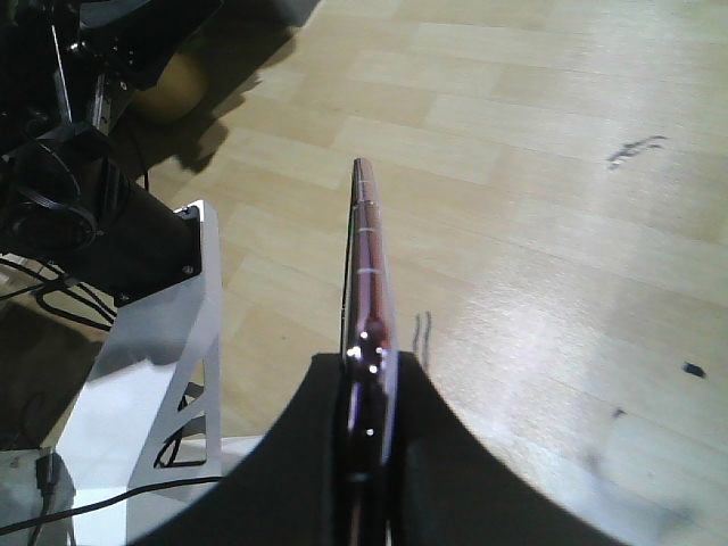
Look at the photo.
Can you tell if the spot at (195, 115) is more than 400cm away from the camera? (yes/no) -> No
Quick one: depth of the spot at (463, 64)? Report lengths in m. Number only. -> 1.592
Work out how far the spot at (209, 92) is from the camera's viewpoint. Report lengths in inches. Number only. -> 77.7
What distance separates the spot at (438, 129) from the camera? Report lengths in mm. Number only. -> 1515
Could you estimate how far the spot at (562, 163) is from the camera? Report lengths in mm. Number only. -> 1334
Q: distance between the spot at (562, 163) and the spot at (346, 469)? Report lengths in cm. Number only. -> 134.9
